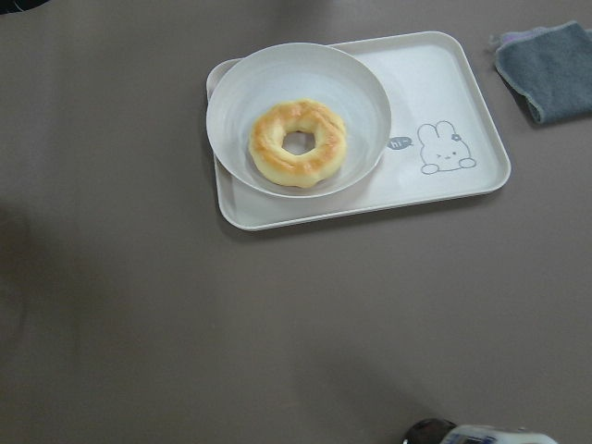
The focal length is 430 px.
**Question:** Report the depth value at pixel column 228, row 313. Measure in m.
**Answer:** around 0.412 meters

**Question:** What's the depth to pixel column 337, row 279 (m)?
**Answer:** around 0.421 meters

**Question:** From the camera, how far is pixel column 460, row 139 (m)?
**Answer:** around 0.477 meters

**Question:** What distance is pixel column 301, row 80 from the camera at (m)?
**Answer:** around 0.511 meters

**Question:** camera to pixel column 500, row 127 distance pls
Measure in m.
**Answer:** around 0.483 meters

